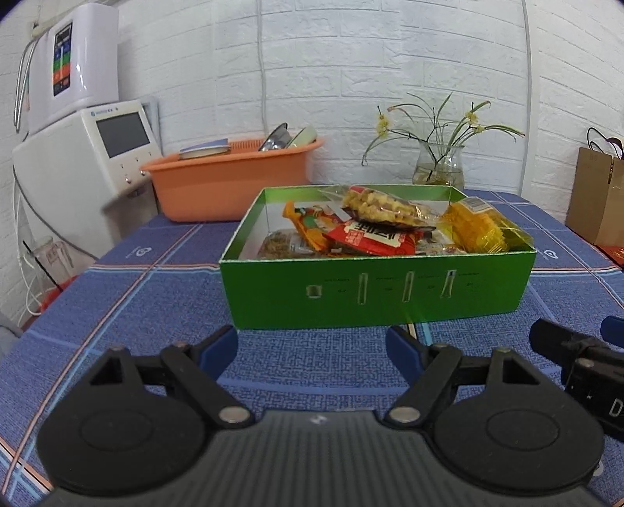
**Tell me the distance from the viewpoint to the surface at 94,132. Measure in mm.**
411 mm

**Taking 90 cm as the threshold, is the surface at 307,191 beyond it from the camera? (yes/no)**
no

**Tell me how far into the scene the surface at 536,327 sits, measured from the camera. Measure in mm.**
122 mm

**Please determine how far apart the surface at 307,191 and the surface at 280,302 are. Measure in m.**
0.206 m

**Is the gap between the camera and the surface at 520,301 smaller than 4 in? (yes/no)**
no

